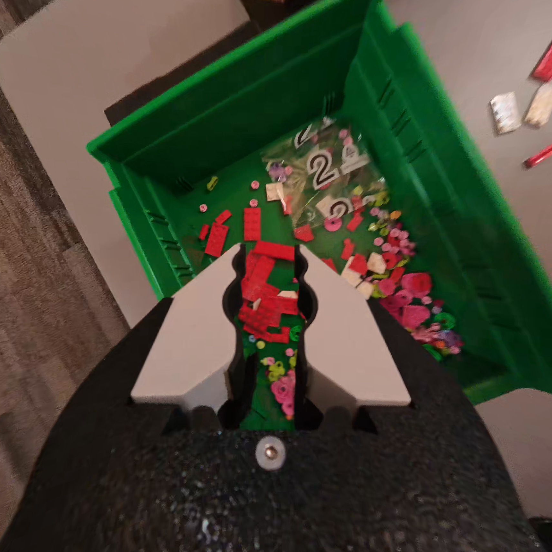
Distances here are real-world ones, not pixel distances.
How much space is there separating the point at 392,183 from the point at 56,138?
35.3cm

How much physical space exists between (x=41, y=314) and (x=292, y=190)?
1442mm

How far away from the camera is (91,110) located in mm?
269

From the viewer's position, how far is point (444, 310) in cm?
25.1

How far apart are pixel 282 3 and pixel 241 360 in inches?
13.55

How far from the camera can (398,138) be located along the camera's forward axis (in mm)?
198

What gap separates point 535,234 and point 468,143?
164 mm

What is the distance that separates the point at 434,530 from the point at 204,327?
0.066 m

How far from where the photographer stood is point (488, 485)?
51mm

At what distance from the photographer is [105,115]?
10.55 inches

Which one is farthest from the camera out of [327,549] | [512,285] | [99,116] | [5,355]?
[5,355]

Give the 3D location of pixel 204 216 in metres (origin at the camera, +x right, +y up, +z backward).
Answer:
(-0.075, 0.063, -0.263)

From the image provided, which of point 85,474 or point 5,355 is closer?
point 85,474

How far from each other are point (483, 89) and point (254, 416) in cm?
37.1

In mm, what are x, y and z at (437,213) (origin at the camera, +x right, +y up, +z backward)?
(121, 47, -198)

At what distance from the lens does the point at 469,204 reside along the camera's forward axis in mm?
169

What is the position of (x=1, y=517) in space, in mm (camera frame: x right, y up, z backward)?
(-1337, -1170, -1222)

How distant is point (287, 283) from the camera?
10.22 inches

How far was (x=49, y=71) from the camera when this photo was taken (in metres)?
0.270

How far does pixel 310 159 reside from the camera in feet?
0.770

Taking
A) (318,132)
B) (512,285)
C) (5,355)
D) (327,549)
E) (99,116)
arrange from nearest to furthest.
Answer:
(327,549)
(512,285)
(318,132)
(99,116)
(5,355)

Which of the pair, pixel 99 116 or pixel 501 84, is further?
pixel 99 116
